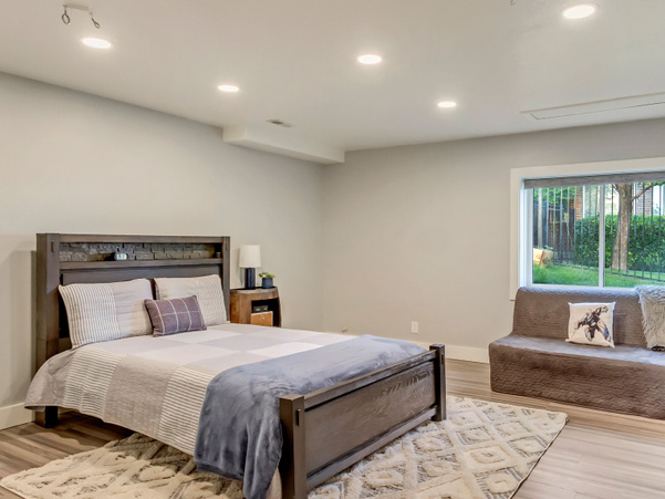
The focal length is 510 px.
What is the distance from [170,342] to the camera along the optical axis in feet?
12.1

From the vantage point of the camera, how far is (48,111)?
3917 millimetres

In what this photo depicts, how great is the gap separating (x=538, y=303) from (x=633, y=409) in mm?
1244

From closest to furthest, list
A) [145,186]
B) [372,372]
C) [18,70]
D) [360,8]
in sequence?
[360,8], [372,372], [18,70], [145,186]

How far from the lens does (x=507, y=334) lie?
5226 millimetres

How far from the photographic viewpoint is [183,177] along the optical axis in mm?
4859

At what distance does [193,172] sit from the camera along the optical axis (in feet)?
16.2

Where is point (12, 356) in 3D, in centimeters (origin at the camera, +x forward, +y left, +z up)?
(378, 224, -76)

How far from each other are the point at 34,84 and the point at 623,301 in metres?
5.01

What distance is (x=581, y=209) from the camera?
5004mm

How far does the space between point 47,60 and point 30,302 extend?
1.71 metres

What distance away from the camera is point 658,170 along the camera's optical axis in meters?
4.47

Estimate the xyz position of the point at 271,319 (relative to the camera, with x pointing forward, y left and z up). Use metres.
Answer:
(5.39, 0.62, -0.72)

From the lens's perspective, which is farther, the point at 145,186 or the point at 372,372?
the point at 145,186

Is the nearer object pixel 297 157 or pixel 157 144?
pixel 157 144

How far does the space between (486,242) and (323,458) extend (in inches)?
133

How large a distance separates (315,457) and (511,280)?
10.7ft

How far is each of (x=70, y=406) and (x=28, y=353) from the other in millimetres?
670

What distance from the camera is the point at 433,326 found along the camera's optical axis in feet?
18.9

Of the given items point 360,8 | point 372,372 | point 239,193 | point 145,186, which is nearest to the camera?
point 360,8

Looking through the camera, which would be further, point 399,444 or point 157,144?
point 157,144

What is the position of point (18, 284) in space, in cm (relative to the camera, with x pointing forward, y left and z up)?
(380, 222, -25)

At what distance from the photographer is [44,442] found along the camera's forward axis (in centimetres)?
348
